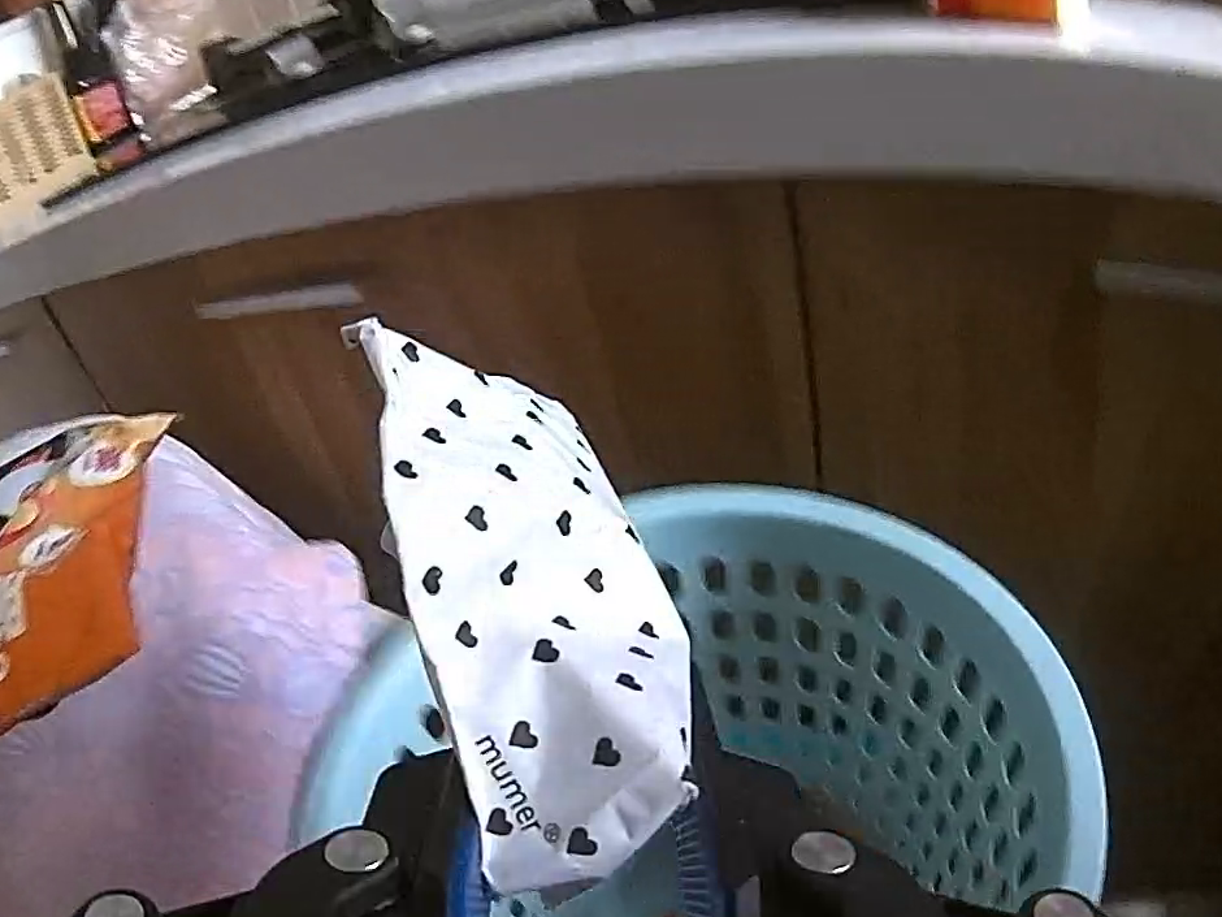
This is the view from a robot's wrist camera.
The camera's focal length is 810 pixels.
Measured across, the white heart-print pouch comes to 3.2 cm.
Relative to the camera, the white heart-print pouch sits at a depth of 9.6 cm.
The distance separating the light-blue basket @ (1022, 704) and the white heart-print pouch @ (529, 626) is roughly 21.7 cm.
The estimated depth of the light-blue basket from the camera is 24.0 cm.
